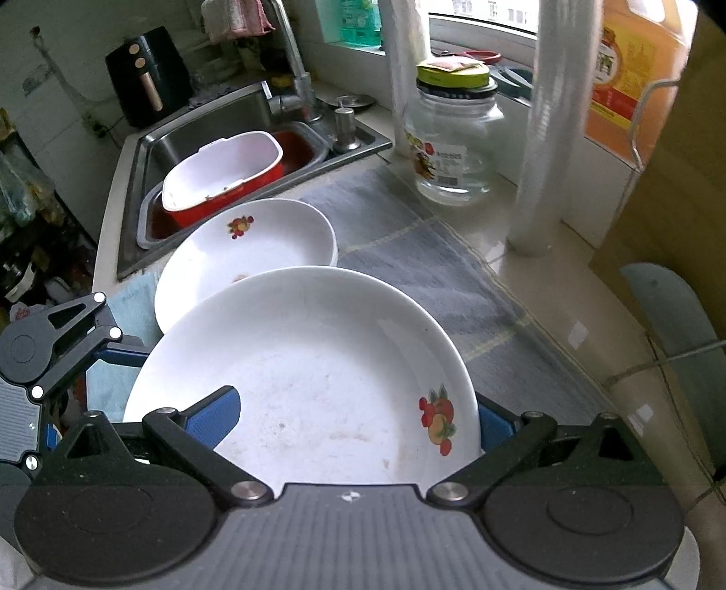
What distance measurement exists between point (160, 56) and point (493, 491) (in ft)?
3.886

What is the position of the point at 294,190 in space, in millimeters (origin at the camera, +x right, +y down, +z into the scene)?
(-88, -137, 426)

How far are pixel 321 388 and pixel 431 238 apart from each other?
0.719ft

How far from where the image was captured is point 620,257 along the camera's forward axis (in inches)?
7.81

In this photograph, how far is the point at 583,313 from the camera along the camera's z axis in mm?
265

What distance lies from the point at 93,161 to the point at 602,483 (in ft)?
6.588

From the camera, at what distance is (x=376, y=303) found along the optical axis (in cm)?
16.0

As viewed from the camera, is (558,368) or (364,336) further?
(558,368)

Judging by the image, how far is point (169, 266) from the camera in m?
0.311

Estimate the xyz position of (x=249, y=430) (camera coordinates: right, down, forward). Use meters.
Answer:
(-0.055, 0.066, 0.152)

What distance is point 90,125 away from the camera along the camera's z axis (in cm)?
111.5

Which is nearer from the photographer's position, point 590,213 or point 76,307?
point 76,307

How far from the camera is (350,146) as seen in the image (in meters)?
0.477

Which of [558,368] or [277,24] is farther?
[277,24]

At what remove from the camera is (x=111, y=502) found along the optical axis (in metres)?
0.039

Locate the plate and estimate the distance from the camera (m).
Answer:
[316, 364], 0.167 m

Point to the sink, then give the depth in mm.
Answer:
(210, 120), 798 mm

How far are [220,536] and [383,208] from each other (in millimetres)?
360

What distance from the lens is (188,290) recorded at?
321 millimetres
